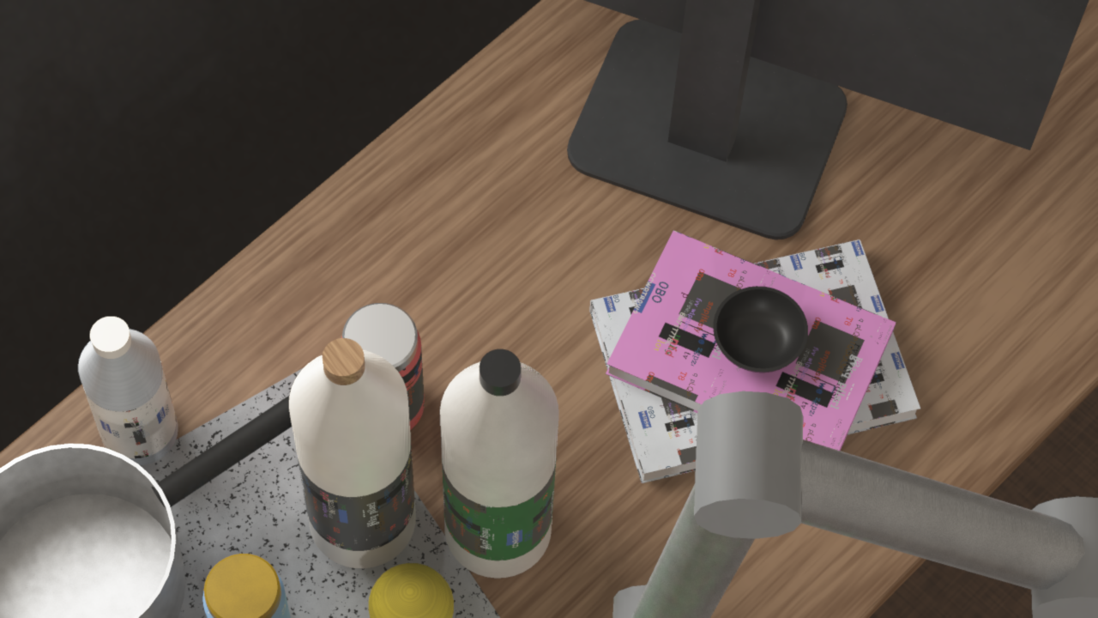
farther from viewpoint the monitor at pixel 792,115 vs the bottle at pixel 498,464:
the monitor
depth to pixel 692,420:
207 centimetres
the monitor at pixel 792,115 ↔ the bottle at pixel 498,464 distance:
55 centimetres
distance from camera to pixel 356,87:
258 centimetres
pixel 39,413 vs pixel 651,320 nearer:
pixel 651,320
